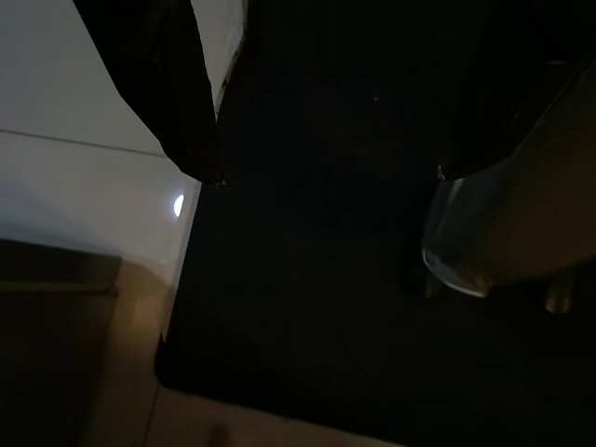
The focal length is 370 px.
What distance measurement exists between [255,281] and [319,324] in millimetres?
113

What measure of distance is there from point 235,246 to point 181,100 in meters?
0.493

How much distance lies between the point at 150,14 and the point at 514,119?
2.81 inches

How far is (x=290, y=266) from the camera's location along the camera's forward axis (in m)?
0.548

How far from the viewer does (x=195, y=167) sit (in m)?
0.092

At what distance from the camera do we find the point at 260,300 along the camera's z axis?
542mm

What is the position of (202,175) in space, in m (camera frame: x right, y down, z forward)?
(-0.026, -0.014, 0.097)

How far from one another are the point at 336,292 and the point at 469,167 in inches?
17.95

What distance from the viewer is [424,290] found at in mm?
520

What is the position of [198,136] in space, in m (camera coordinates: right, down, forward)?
(-0.024, -0.022, 0.087)

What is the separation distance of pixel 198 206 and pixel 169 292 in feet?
0.453

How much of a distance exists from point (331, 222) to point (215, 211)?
17.9 cm

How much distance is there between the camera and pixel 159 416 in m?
0.518

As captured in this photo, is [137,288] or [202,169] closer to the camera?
[202,169]

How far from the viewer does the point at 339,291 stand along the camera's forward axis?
0.536 metres

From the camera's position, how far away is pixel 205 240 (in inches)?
22.12

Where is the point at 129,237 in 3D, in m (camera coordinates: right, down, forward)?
(-0.262, 0.013, 0.568)

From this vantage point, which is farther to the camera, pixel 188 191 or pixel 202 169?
pixel 188 191

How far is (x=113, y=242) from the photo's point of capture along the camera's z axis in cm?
56.8

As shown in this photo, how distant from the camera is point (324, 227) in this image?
0.553m
